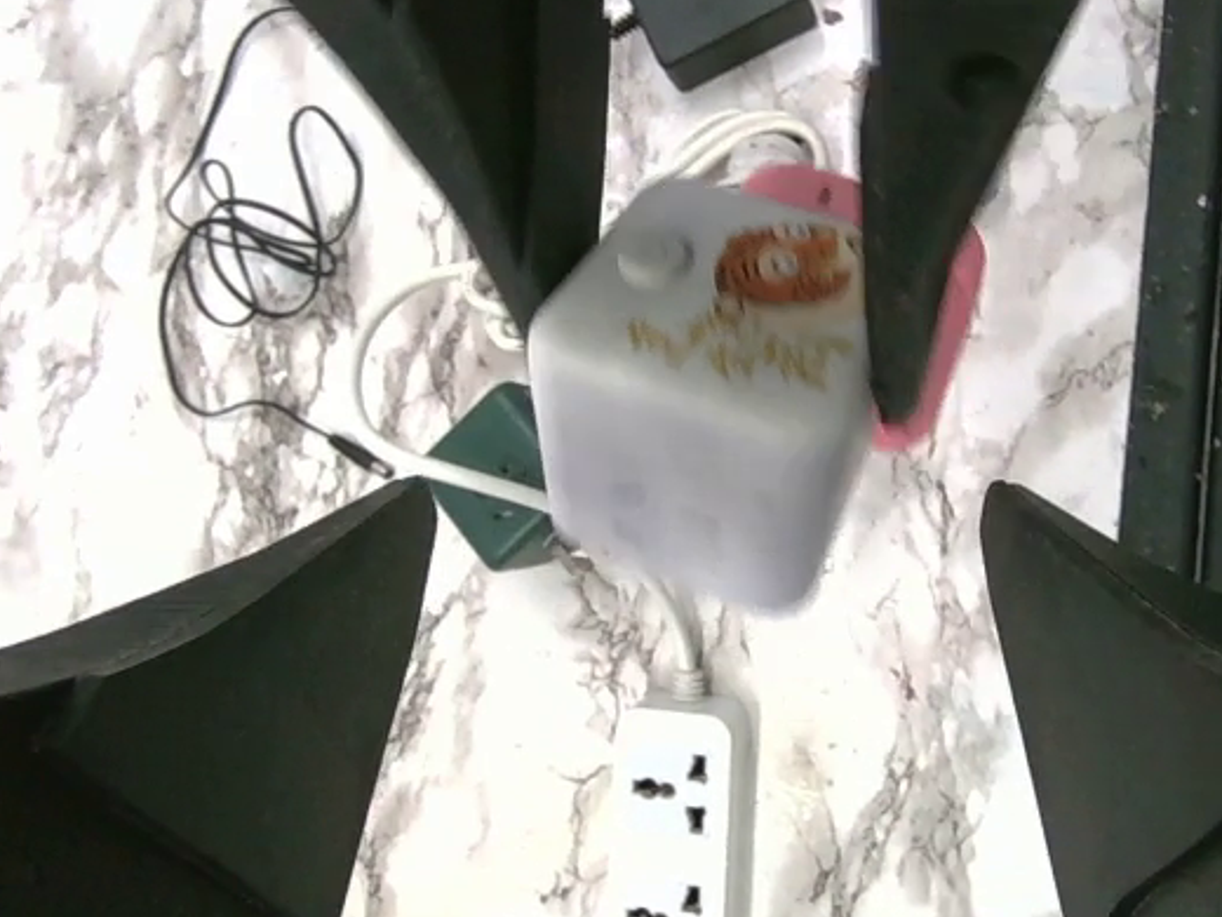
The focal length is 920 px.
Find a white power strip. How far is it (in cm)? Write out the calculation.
Pixel: (685, 753)
Opposite edges: (617, 815), (753, 821)
Apparent size = √((753 - 617)² + (821 - 815)²) = 136 px
Physical size ≈ 5.5 cm
Distance from the camera = focal length · physical size / apparent size = 920 · 5.5 / 136 = 37.2 cm
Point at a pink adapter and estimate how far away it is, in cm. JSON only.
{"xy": [800, 186], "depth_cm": 19.1}
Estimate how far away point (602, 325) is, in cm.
15.4
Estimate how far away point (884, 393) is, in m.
0.154
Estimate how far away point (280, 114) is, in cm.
48.0
